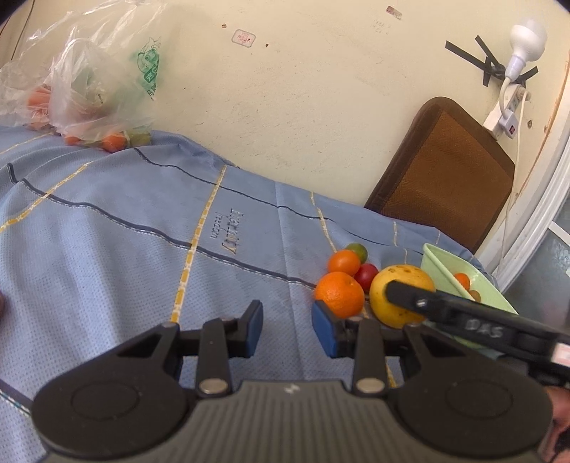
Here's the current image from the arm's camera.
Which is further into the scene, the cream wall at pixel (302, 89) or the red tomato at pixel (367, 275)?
The cream wall lies farther out.
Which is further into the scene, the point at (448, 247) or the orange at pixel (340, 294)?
The point at (448, 247) lies farther out.
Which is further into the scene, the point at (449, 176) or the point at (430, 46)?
The point at (449, 176) lies farther out.
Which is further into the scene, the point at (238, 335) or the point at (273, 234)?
The point at (273, 234) lies farther out.
